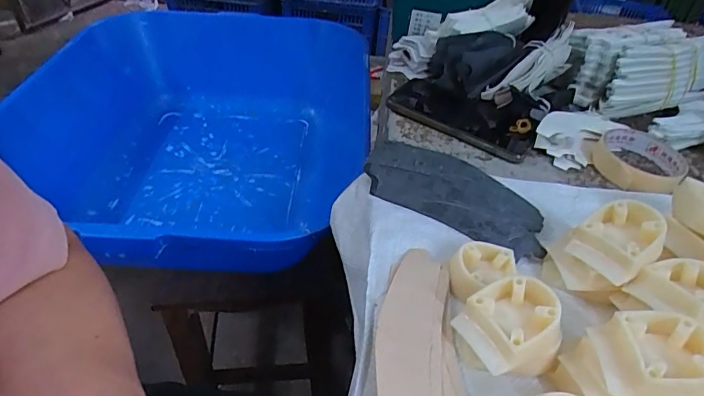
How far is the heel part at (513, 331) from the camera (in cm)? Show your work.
Edges: (450, 324), (560, 324)
True size ≈ 7.1 cm
Size in the image = 560 - 450 = 110 px
Focal length ≈ 460 px
Distance from the camera = focal length · true size / size in the image = 460 · 7.1 / 110 = 29.7 cm
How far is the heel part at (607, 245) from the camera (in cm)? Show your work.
Edges: (565, 284), (658, 211)
True size ≈ 8.9 cm
Size in the image = √((658 - 565)² + (284 - 211)²) = 118 px
Distance from the camera = focal length · true size / size in the image = 460 · 8.9 / 118 = 34.7 cm
